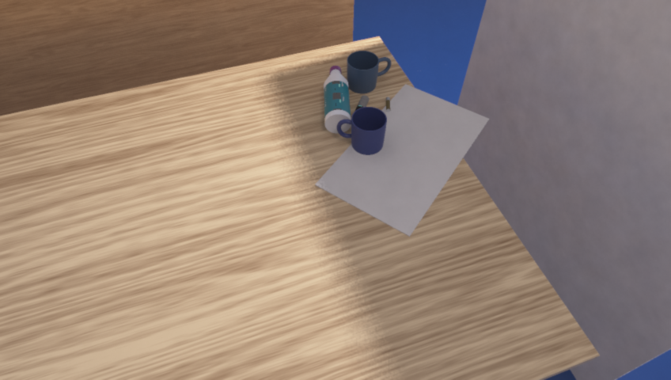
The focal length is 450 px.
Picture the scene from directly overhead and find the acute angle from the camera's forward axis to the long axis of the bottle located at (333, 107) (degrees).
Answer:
2
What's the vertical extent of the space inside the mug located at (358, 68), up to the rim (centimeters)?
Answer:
7.2
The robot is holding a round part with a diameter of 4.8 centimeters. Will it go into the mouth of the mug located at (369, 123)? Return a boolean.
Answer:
True
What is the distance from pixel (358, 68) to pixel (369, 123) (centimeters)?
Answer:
21.3
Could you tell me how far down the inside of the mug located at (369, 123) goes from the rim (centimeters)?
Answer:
7.4
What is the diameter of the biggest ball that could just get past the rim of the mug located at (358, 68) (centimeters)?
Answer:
7.5
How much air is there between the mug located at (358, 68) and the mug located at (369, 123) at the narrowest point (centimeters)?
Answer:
13.4
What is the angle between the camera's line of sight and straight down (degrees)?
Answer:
37
